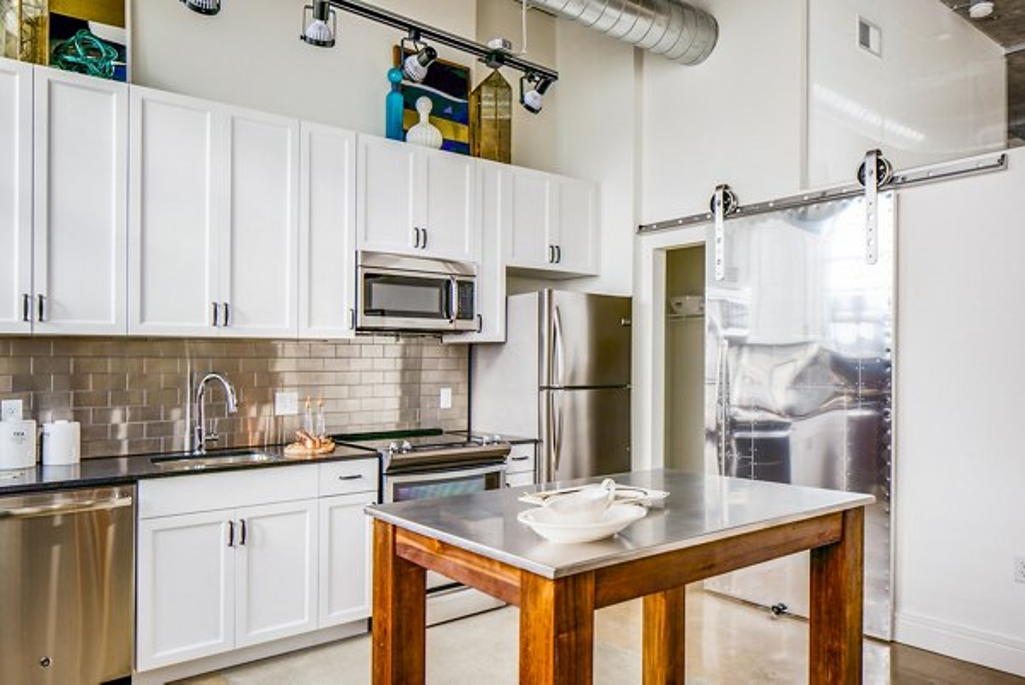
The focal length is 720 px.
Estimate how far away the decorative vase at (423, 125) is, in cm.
423.8
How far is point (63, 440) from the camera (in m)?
3.148
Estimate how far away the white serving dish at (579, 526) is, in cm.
184.1
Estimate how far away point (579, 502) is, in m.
1.885
